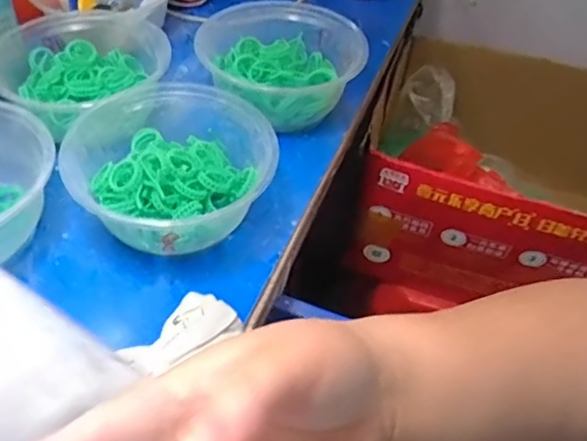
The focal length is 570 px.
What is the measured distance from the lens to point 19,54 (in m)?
0.45

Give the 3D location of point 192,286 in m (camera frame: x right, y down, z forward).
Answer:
(-0.064, 0.042, 0.360)

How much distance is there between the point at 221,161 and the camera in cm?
39.0

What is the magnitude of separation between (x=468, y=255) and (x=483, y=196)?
8.7 centimetres

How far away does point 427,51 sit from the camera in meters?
0.79

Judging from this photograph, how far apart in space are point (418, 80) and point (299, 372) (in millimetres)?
645

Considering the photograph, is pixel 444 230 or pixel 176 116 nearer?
pixel 176 116

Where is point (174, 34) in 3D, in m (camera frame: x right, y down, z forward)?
(-0.122, -0.190, 0.575)

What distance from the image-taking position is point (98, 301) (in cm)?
34.8

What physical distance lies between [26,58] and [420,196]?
0.40 m

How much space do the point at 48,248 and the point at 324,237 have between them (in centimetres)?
65.4

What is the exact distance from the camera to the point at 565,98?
2.673 ft

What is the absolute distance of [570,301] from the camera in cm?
33.8

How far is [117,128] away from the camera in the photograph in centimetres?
39.6

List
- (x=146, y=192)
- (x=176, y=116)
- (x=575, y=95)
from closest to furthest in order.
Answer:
(x=146, y=192), (x=176, y=116), (x=575, y=95)

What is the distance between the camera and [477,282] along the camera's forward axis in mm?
670

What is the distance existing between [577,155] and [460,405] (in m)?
0.78

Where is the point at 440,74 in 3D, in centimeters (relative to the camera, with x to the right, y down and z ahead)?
(18.4, -18.5, 73.8)

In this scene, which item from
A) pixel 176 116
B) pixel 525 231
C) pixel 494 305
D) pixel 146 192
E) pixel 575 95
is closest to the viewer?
pixel 494 305

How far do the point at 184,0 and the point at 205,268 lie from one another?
34.5 centimetres

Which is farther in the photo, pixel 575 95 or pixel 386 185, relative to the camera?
pixel 575 95

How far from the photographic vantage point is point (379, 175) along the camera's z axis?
61.8 centimetres

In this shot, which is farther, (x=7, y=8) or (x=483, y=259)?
(x=483, y=259)
